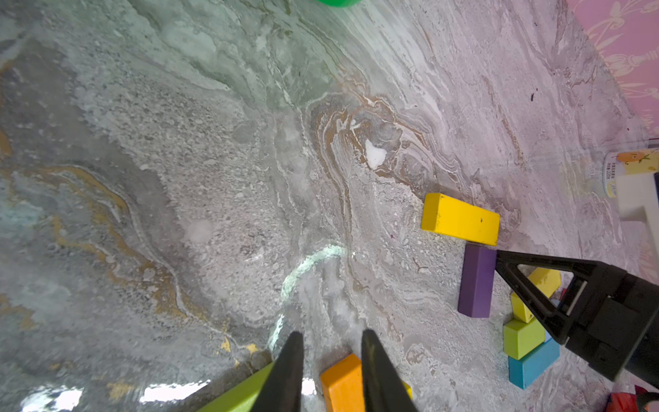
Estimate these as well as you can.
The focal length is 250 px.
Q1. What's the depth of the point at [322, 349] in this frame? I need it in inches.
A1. 6.8 in.

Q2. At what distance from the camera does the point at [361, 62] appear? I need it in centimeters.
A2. 18.2 cm.

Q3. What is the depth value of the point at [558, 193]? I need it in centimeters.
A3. 34.4 cm.

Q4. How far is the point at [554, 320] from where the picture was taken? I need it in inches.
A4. 7.9 in.

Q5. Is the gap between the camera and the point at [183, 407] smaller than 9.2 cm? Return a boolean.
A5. False

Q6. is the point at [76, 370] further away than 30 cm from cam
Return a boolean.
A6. False

